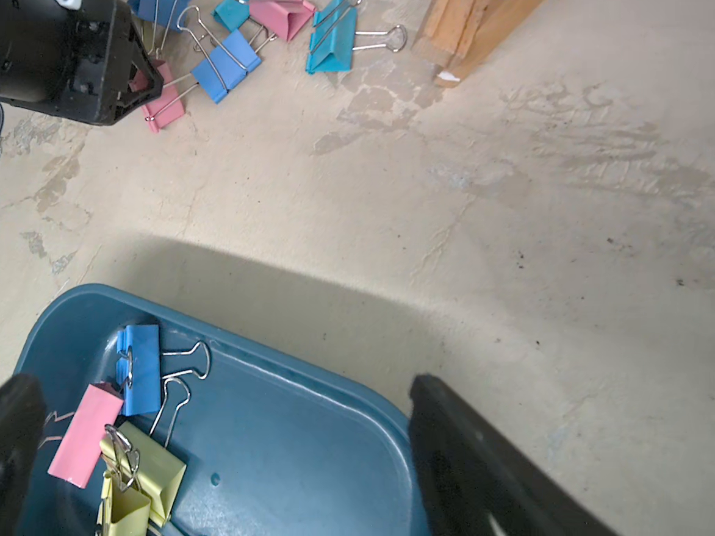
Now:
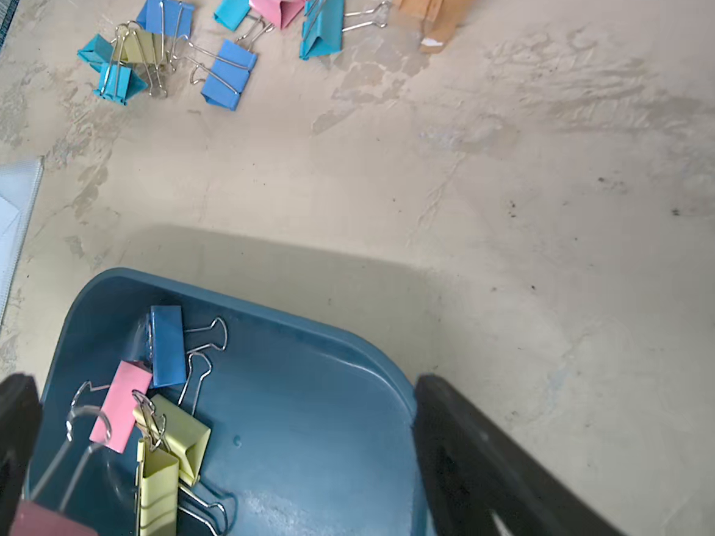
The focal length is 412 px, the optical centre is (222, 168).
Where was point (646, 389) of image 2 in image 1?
[645, 457]
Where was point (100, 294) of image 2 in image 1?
[70, 310]
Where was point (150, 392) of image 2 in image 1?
[119, 420]
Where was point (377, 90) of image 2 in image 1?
[387, 117]
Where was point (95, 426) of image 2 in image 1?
[56, 457]
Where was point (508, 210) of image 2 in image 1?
[516, 260]
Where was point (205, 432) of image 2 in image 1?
[180, 468]
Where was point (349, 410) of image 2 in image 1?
[340, 454]
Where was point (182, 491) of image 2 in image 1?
[150, 531]
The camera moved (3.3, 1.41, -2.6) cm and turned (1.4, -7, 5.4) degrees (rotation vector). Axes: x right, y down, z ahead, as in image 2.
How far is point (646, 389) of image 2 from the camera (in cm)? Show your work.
Match in image 1: (645, 457)
Lens distortion: small, but non-square pixels can throw off triangulation
Depth ≈ 18.3 cm
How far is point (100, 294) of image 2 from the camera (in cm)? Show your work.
Match in image 1: (70, 310)
Lens distortion: small, but non-square pixels can throw off triangulation
Depth ≈ 30.2 cm
